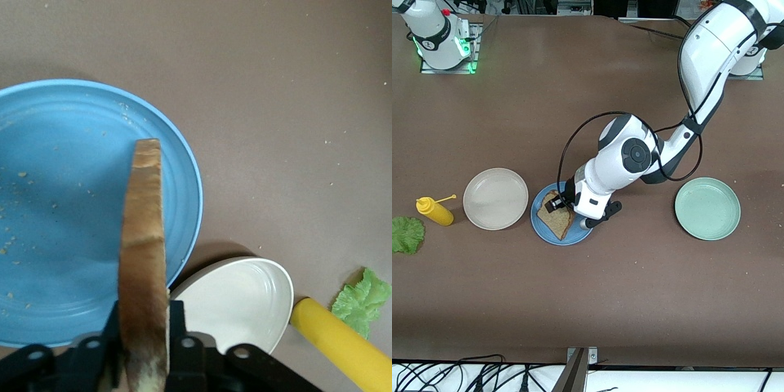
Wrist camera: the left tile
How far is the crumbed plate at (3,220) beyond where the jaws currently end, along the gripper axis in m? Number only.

0.050

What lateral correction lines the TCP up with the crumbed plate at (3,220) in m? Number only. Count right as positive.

-0.101

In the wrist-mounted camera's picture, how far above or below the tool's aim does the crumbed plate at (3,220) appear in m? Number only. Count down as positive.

-0.044

